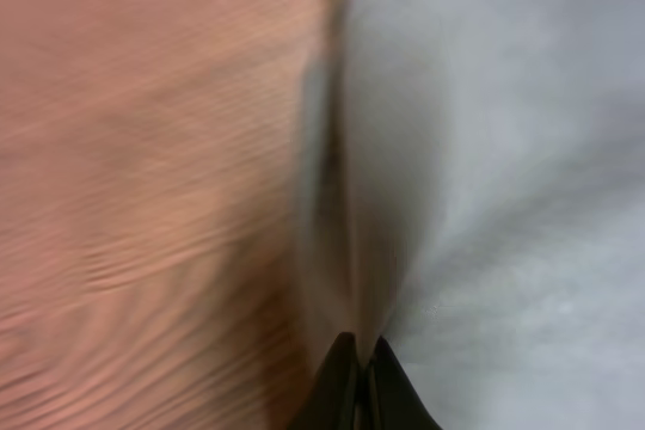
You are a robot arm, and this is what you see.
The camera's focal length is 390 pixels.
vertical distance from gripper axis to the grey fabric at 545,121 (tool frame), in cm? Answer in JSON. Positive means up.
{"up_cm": 2.8}
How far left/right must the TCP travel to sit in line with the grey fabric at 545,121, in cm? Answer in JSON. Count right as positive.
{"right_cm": 9.4}
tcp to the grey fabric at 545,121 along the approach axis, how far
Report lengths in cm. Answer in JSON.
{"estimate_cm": 13.1}
